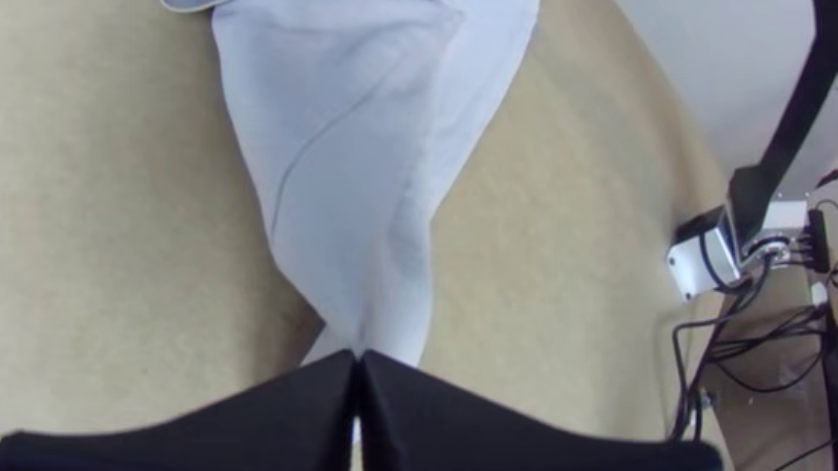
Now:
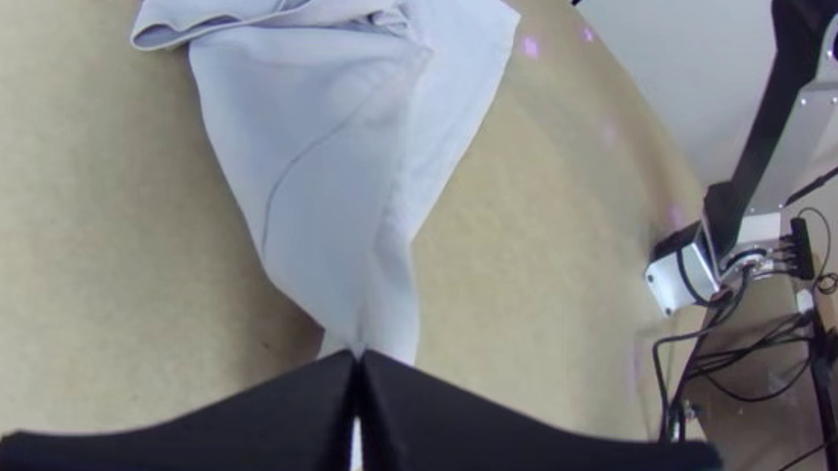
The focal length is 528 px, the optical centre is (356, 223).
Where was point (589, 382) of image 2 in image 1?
[609, 365]
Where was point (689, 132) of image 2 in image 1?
[711, 116]
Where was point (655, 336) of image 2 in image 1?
[675, 320]
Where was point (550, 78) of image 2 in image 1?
[576, 52]
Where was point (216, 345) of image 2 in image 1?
[232, 316]
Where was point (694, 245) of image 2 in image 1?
[717, 229]
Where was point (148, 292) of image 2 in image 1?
[161, 258]
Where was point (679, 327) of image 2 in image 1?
[698, 313]
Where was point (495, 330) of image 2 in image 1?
[519, 307]
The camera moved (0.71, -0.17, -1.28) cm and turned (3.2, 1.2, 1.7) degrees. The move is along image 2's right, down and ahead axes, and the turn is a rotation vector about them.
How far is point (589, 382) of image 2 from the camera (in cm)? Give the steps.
In image 1: (609, 365)
Lens distortion: too large to triangulate
Estimated depth ≈ 36.0 cm
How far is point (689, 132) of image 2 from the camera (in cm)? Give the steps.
In image 1: (711, 116)
Lens distortion: too large to triangulate
Estimated depth ≈ 163.1 cm
